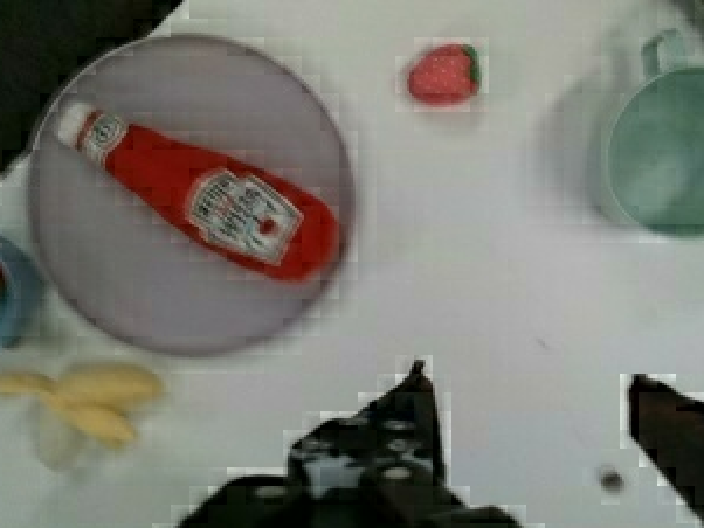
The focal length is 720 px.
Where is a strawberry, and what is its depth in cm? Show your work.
Pixel: (443, 73)
Edges: (409, 84), (470, 70)
Size in the image = sqrt((470 - 409)^2 + (84 - 70)^2) = 63 px
Real size: about 5.3 cm
Distance from the camera = focal length * real size / size in the image = 720 * 5.3 / 63 = 60.6 cm
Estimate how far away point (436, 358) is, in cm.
63.1
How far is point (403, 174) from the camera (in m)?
0.631
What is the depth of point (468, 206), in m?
0.631
